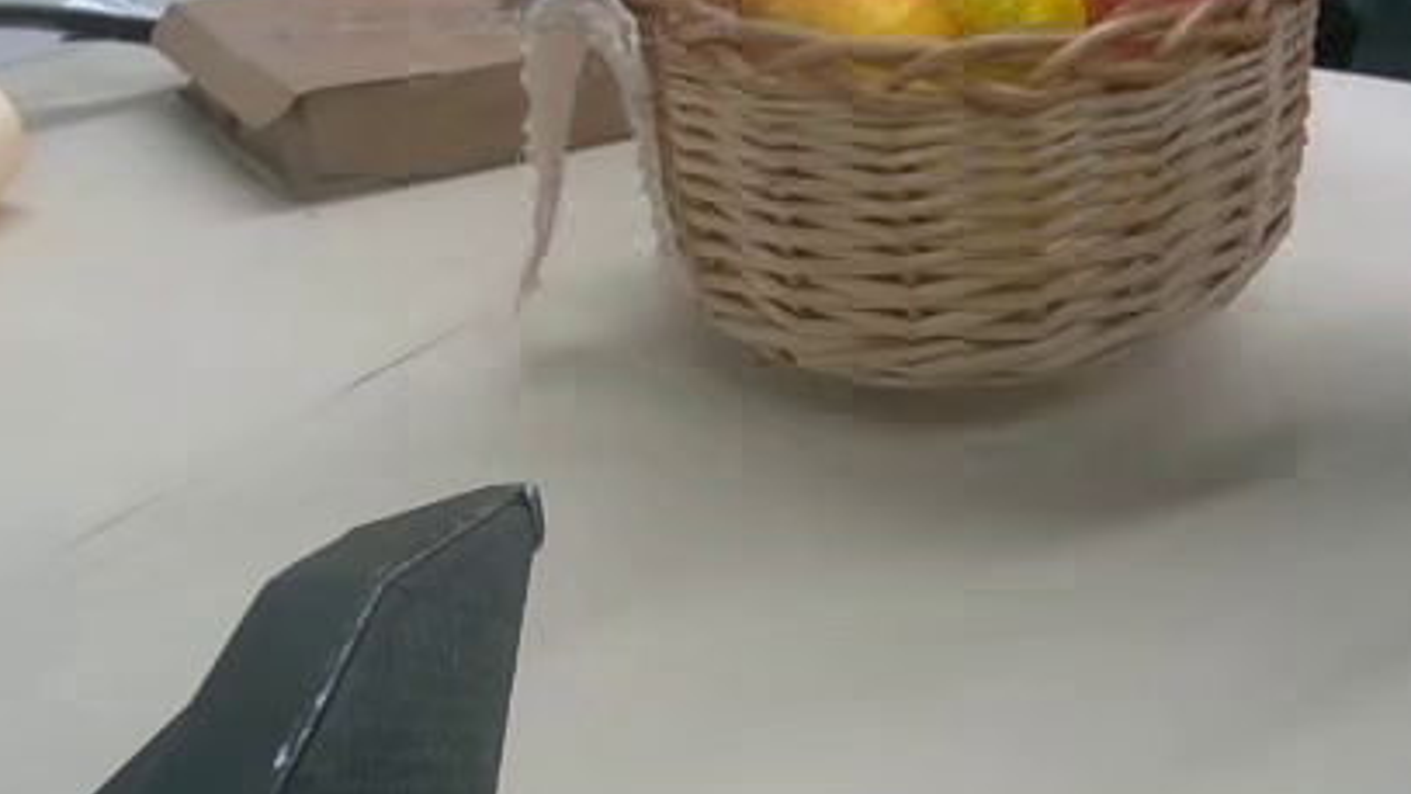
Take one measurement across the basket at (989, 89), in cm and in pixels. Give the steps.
Physical size ~ 17.4 cm
Endpoints: (644, 128), (1313, 54)
Apparent size = sqrt((1313 - 644)**2 + (128 - 54)**2) = 673 px
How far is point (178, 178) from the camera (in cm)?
55.3
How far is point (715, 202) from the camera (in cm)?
34.8
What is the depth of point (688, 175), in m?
0.352
